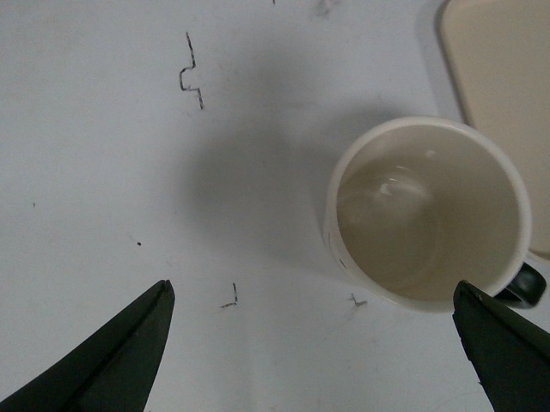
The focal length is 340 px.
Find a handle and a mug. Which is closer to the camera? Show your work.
Handle: at (524, 292), depth ≈ 17.4 cm
Mug: at (428, 210), depth ≈ 24.7 cm
Compare the depths: 17.4 < 24.7
Closer to the camera: handle
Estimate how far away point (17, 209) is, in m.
0.259
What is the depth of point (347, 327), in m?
0.235
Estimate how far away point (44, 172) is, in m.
0.263
